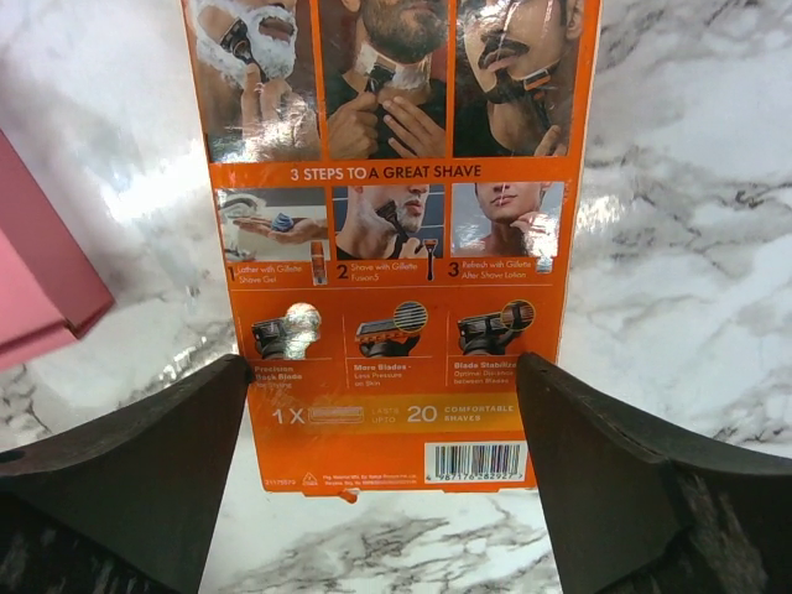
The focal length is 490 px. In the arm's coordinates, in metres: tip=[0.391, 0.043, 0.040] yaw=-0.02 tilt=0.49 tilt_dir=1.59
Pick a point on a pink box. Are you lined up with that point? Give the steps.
Pink box: at (53, 293)
Where the gripper would land: (379, 363)
Gap right in the image: about -0.097 m
Gap up in the image: about 0.024 m
Image right, in the arm's axes = (cos(yaw), sin(yaw)) = (cos(-0.02), sin(-0.02)) = (1.000, -0.020)
Image up, in the arm's axes = (-sin(yaw), cos(yaw)) = (0.020, 1.000)
Move = gap right * image right + gap up * image up = -0.097 * (1.000, -0.020) + 0.024 * (0.020, 1.000) = (-0.097, 0.026) m
Goal = tip + move = (0.391, 0.043) + (-0.097, 0.026) = (0.294, 0.069) m
Distance to move = sqrt((-0.097)^2 + 0.026^2) = 0.100 m
Lined up (within 0.02 m)? 0.100 >= 0.02, so no
